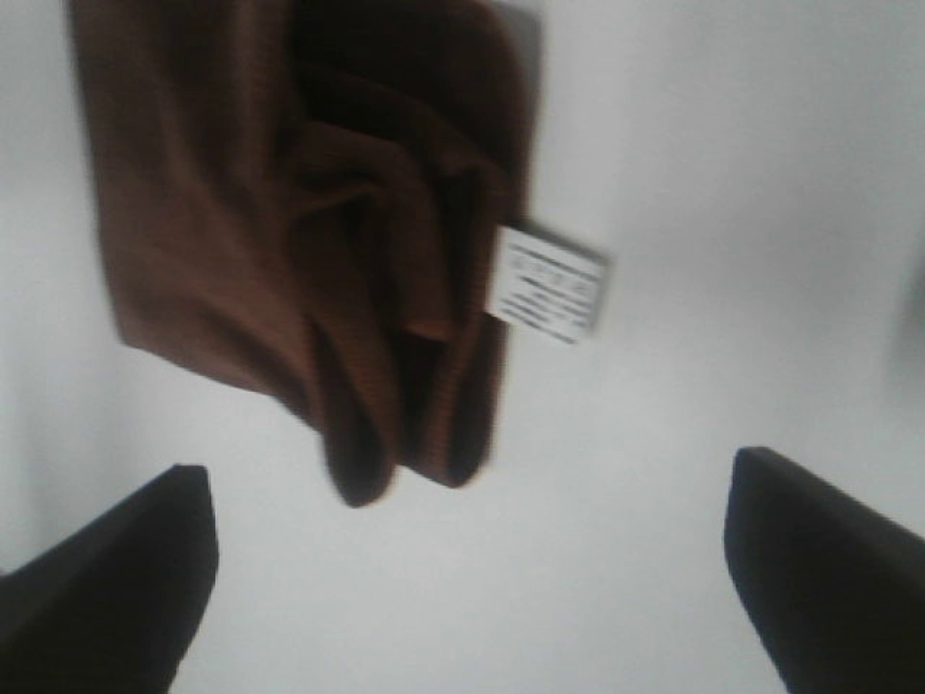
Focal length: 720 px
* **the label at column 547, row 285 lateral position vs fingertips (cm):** 2.2 right
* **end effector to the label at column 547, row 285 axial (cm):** 6.5
